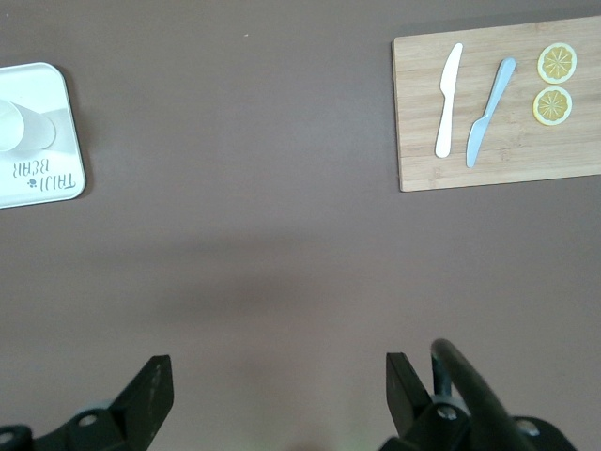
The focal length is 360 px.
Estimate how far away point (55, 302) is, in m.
0.65
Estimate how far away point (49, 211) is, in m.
0.62
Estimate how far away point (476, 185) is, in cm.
58.5
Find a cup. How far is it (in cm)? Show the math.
Location: (25, 131)
Endpoints: (27, 109), (27, 149)
Apparent size = 149 − 109 = 40 px
Real size ≈ 6.1 cm
Distance from the camera = focal length × real size / apparent size = 360 × 6.1 / 40 = 54.9 cm
